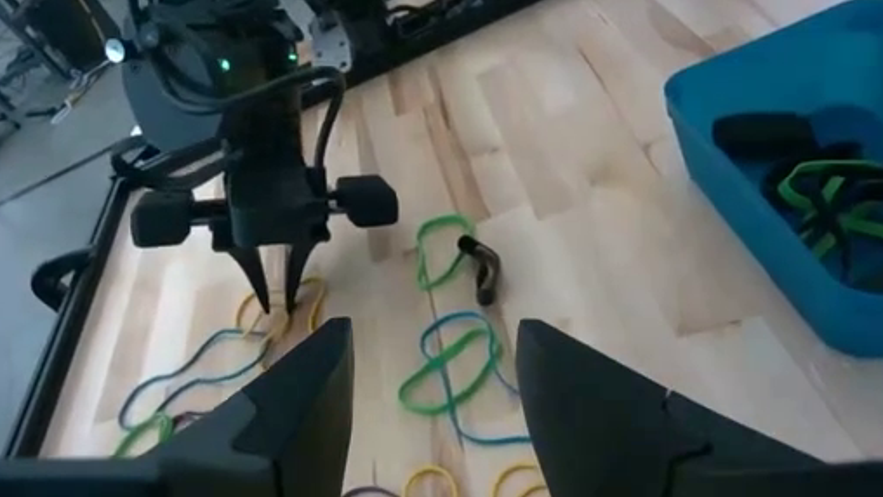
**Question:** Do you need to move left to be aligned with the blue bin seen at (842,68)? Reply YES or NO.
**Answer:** NO

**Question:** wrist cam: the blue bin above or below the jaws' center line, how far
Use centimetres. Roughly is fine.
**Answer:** 4 up

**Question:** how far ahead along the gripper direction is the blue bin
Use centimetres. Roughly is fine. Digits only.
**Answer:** 27

